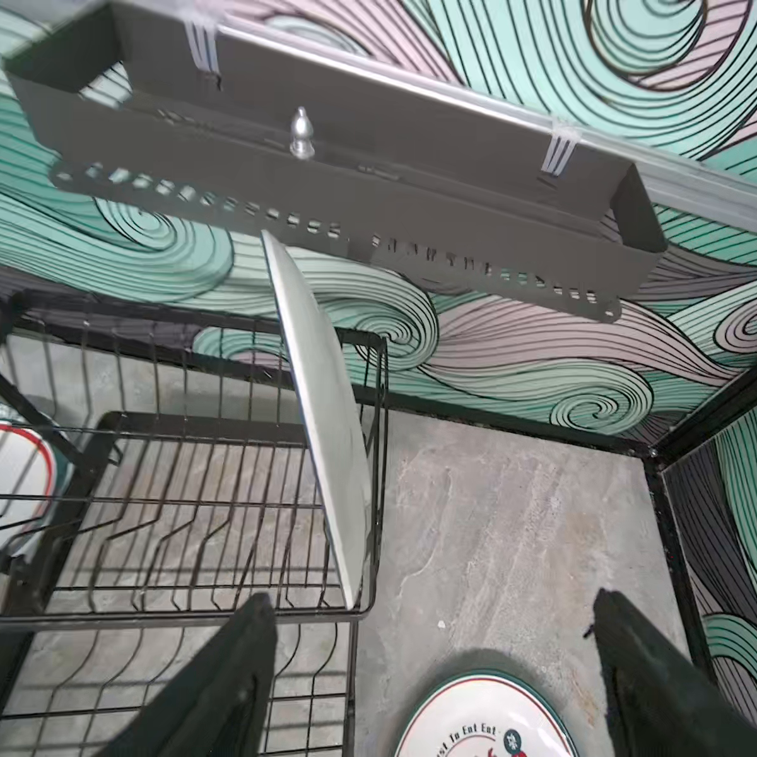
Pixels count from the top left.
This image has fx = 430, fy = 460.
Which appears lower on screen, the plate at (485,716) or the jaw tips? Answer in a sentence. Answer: In the image, the plate at (485,716) appears lower than the jaw tips.
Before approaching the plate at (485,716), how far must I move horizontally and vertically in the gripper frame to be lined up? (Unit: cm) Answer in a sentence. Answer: Aligning the claw with the plate at (485,716) in the tool frame takes 5.8 centimetres to the right and 40.4 centimetres down.
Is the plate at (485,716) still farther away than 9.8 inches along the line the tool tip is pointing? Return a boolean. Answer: False
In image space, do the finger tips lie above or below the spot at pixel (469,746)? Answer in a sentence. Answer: In the image, the finger tips are above the spot at pixel (469,746).
